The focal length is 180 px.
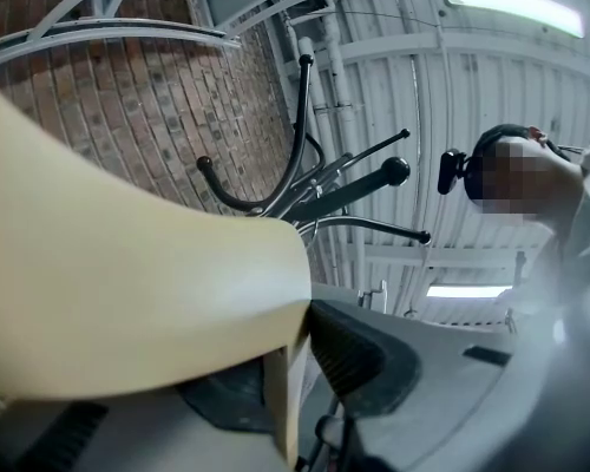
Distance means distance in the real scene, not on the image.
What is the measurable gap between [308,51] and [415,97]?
0.908 m

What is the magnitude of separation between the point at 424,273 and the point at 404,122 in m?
1.823

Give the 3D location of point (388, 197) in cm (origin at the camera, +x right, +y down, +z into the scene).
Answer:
(93.8, -36.4, 163.3)

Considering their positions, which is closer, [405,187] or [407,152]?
[407,152]

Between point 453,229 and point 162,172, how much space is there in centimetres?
236.5

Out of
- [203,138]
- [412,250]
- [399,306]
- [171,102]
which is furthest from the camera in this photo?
[399,306]

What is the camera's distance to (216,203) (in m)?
0.682

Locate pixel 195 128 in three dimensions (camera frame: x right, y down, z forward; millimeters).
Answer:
(-375, -396, 535)

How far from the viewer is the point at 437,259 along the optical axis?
1642 mm

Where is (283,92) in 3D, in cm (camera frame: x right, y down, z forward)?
(-7.7, -103.8, 104.4)

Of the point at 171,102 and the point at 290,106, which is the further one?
the point at 290,106

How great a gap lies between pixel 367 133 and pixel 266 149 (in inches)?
38.30

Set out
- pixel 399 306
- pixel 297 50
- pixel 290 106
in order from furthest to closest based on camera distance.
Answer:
pixel 399 306 → pixel 290 106 → pixel 297 50

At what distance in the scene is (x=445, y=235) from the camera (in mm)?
1617

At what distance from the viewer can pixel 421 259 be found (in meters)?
1.689

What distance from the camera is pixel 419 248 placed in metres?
1.785

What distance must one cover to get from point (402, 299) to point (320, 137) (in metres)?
2.616

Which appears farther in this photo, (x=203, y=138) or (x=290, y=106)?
(x=290, y=106)

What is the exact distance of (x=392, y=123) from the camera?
119.6 cm

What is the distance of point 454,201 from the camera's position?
136.6 cm

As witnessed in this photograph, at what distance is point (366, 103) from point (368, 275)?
2.112 meters

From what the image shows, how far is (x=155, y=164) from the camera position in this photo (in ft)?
1.436

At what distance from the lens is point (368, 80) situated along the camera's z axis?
1.042m
